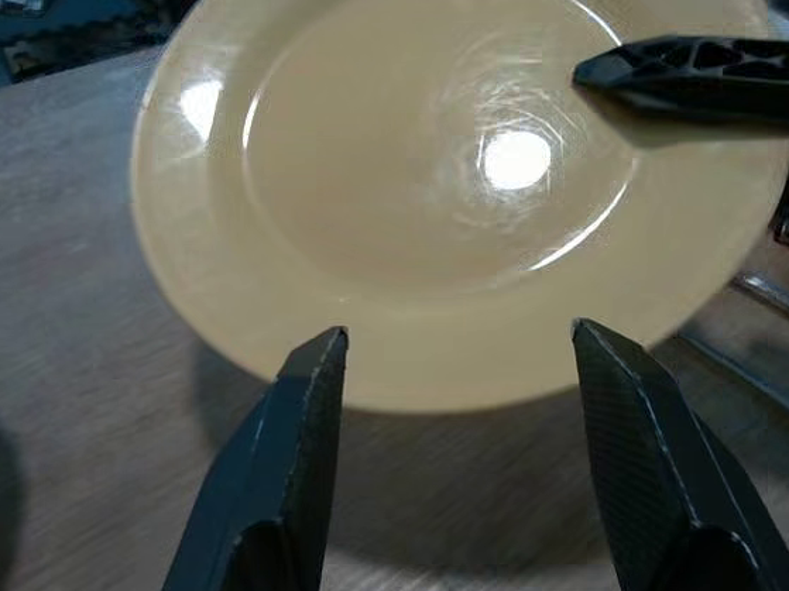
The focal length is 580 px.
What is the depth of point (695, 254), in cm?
16.2
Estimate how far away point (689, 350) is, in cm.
23.8
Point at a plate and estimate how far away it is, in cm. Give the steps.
Position in the image: (373, 154)
Opposite edges: (133, 172), (785, 172)
Size in pixels = 785 - 133 = 652 px
Actual size: about 20.0 cm
Depth = focal length * actual size / size in pixels = 580 * 20.0 / 652 = 17.8 cm
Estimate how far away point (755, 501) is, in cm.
6.7
